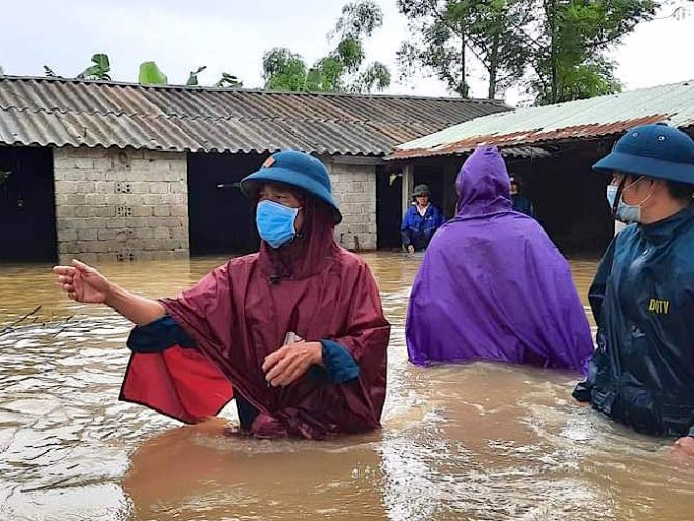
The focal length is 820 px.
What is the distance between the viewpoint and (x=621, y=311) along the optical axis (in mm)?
3326

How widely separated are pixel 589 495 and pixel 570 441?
0.65 metres

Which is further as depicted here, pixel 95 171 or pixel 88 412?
pixel 95 171

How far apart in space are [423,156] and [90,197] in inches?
232

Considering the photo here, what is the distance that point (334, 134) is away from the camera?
17.1 metres

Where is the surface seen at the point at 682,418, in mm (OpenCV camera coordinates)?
(1313, 617, 3162)

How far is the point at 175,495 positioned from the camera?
2914 millimetres

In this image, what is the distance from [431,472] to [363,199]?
44.2 ft

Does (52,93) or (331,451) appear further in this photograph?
(52,93)

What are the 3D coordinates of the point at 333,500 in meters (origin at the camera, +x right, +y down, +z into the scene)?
(-0.04, 0.83, 2.87)

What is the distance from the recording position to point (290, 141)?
1619cm

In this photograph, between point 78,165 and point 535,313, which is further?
point 78,165

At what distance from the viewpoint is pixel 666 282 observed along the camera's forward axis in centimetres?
309

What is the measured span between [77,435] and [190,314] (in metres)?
0.94

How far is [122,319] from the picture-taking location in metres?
7.54

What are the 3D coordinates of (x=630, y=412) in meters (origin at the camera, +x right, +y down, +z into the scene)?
(1.17, 0.63, 3.35)

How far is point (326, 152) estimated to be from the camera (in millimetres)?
15815

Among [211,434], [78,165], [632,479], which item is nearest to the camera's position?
[632,479]

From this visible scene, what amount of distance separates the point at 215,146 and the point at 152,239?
2003 mm

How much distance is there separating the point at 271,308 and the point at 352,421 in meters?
0.59

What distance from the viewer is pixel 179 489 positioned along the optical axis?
2.97 meters

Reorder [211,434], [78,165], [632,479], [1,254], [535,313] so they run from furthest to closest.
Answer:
[1,254]
[78,165]
[535,313]
[211,434]
[632,479]

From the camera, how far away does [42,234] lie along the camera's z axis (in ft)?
60.2
